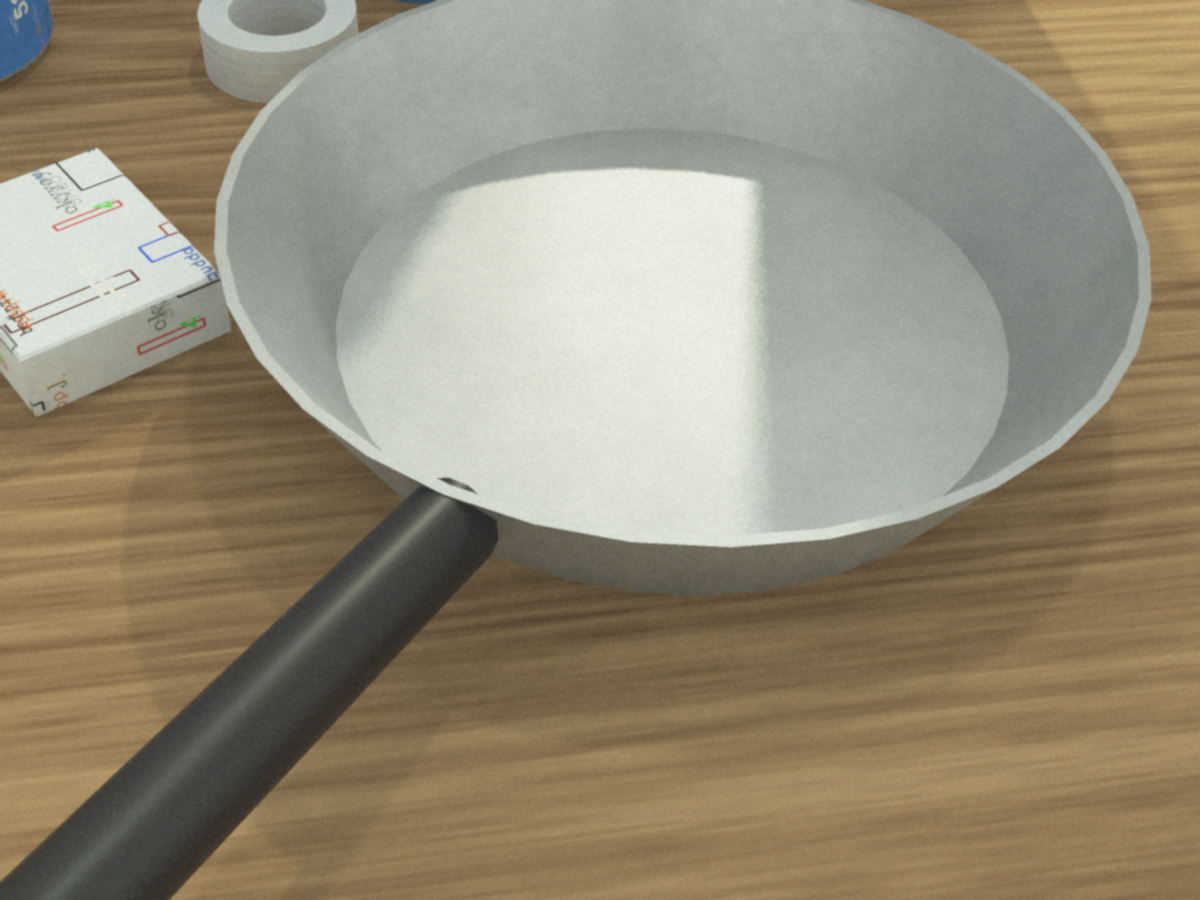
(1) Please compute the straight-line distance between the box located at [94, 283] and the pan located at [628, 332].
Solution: 0.143 m
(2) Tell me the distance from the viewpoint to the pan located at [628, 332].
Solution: 0.448 m
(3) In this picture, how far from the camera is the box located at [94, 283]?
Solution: 0.429 m
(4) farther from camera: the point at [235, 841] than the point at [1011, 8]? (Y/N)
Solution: N
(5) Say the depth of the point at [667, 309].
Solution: 0.456 m
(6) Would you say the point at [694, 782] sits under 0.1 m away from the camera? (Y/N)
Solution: N
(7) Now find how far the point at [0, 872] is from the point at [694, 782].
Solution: 0.145 m
